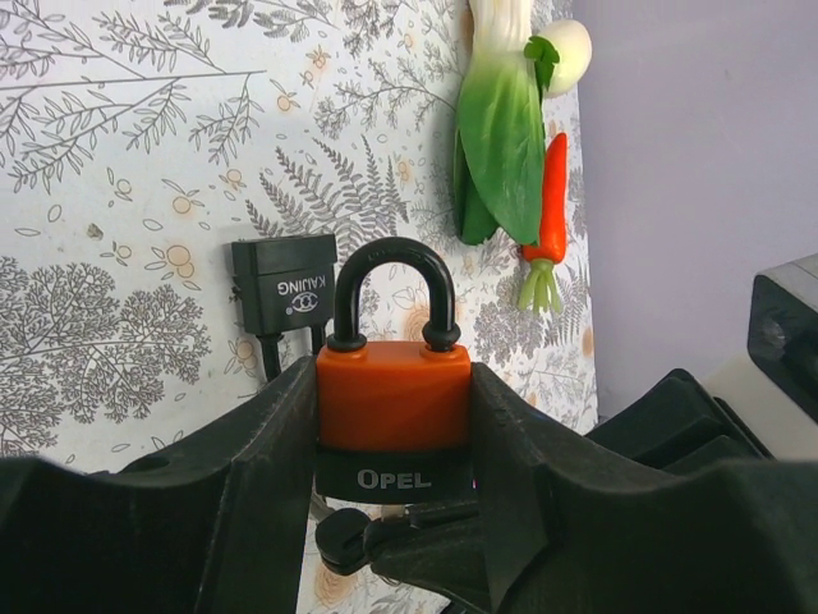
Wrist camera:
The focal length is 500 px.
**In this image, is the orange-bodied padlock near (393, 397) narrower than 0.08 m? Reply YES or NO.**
YES

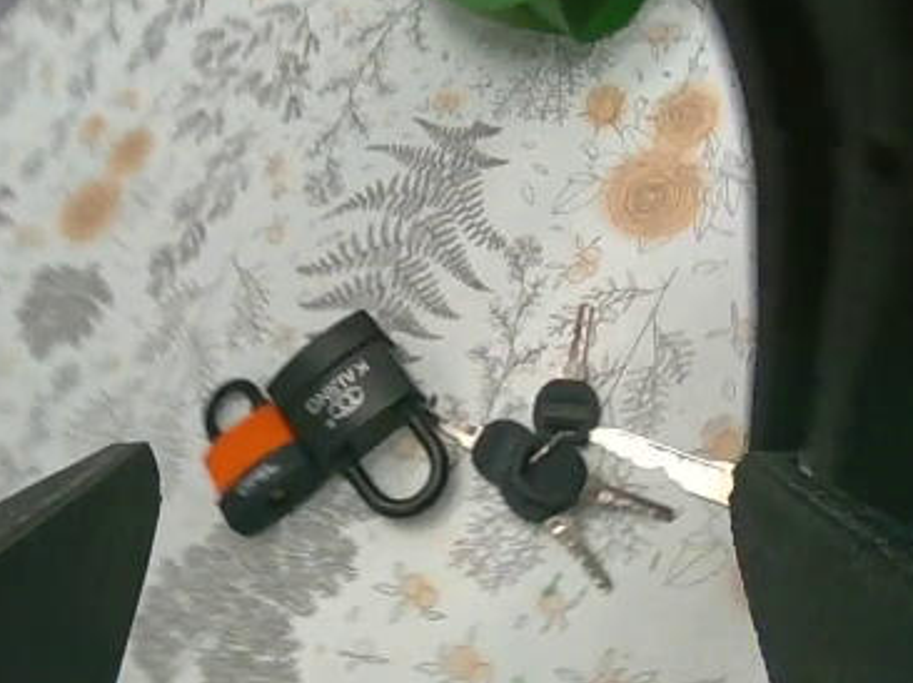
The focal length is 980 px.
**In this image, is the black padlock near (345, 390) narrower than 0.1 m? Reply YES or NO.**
YES

